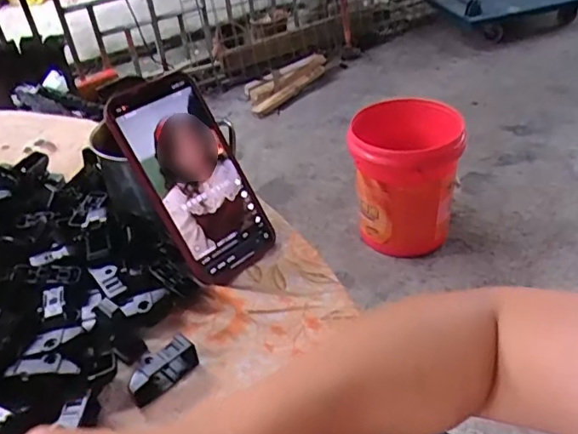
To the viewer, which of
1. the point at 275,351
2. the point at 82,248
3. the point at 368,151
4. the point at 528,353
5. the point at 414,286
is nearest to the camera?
the point at 528,353

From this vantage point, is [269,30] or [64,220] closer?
[64,220]

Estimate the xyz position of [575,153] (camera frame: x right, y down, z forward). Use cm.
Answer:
(95.1, -21.1, 179.6)

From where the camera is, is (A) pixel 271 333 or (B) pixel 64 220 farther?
(B) pixel 64 220

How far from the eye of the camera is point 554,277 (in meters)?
1.44

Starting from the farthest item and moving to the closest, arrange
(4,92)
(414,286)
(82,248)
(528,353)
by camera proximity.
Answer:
(4,92), (414,286), (82,248), (528,353)

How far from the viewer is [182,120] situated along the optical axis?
0.40 meters

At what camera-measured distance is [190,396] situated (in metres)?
0.35

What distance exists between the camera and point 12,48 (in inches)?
58.02

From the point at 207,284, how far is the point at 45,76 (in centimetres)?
129.6

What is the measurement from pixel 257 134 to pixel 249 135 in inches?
0.87

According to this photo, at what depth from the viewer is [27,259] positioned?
0.41 meters

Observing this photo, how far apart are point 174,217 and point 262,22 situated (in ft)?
3.67

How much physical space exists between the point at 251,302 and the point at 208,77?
126.9 centimetres

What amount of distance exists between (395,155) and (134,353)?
0.89 metres

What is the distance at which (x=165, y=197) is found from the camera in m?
0.40

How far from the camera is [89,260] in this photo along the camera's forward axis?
1.363 ft

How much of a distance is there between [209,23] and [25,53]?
511mm

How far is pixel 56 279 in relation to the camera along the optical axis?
0.39 m

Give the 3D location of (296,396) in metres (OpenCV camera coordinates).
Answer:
(0.004, 0.087, 0.262)

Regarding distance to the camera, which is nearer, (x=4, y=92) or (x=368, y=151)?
(x=368, y=151)

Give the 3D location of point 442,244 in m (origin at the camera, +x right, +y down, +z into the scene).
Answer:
(0.397, 0.072, 1.401)

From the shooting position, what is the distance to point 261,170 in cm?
137.7
